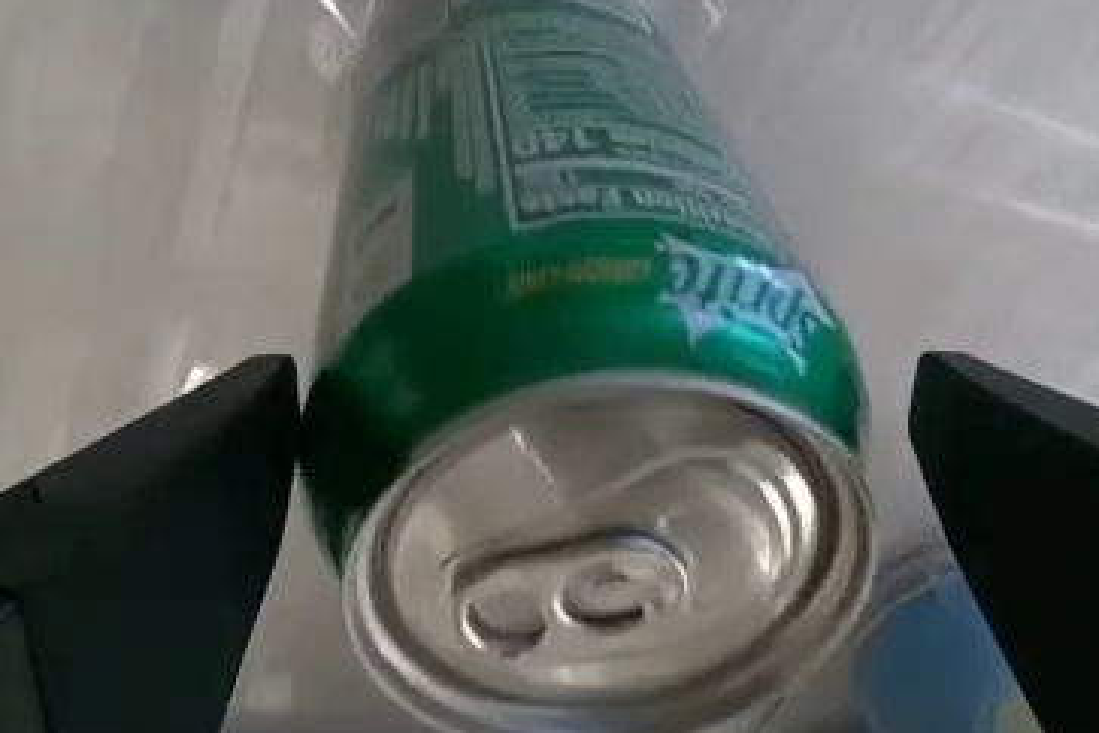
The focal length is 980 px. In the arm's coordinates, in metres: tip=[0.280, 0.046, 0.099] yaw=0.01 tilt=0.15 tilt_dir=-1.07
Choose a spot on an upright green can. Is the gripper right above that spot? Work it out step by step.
Upright green can: at (582, 498)
Going straight down, the gripper lands at: (618, 393)
Gap right in the picture ≈ -0.006 m
Gap up in the picture ≈ 0.001 m
Picture right, in the arm's axes = (cos(yaw), sin(yaw)) = (cos(0.01), sin(0.01)) = (1.000, 0.010)
Picture up, in the arm's axes = (-sin(yaw), cos(yaw)) = (-0.010, 1.000)
Move = gap right × picture right + gap up × picture up = -0.006 × (1.000, 0.010) + 0.001 × (-0.010, 1.000) = (-0.006, 0.001) m
Target = tip + move = (0.280, 0.046) + (-0.006, 0.001) = (0.274, 0.047) m
Distance to move = √((-0.006)² + 0.001²) = 0.006 m
Lined up (within 0.02 m)? 0.006 < 0.02, so yes
